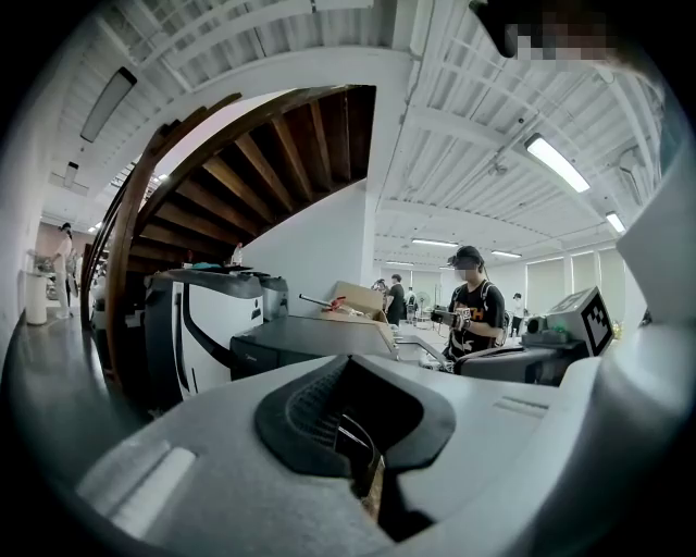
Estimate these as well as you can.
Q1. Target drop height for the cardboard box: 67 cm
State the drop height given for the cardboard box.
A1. The given drop height is 67 cm.

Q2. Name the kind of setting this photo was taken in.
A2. It was taken indoors, in a large workspace with white walls and a white beamed ceiling.

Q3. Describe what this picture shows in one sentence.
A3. A fisheye view over a pale gripper with dark jaws shows a bright indoor space with a brown wooden staircase, black and grey equipment, an open cardboard box and several people in the background.

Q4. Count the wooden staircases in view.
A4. There is one wooden staircase.

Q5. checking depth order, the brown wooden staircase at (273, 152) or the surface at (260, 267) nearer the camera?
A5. The brown wooden staircase at (273, 152).

